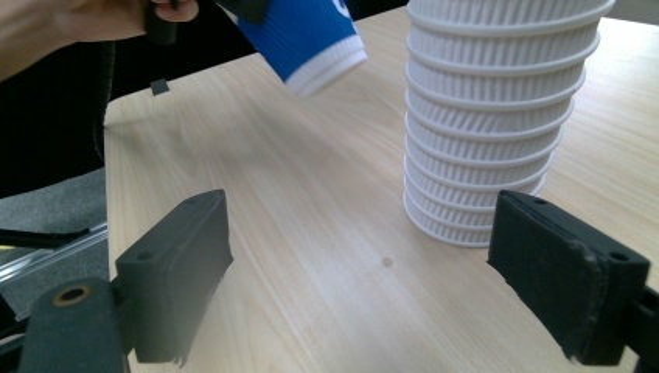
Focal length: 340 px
### If you measured from the camera, would the point at (510, 104) or the point at (362, 296) be closer?
The point at (510, 104) is closer to the camera.

### Determine the distance from the point at (303, 218) to the point at (67, 114). Measure in m.
Roughly 1.298 m in a straight line.

### Which object lies further away from the lens, the point at (52, 181) or the point at (303, 218)?
The point at (52, 181) is deeper.

### How far does the camera sit from the point at (67, 114)? Measure in m.
It's 1.147 m away.

### Would you say the point at (268, 237) is behind the point at (47, 275), depth-wise, from the camera's view?
No

### Between the point at (47, 275) and the point at (52, 181), what's the distance? Measure in m.
Estimated: 0.410 m.

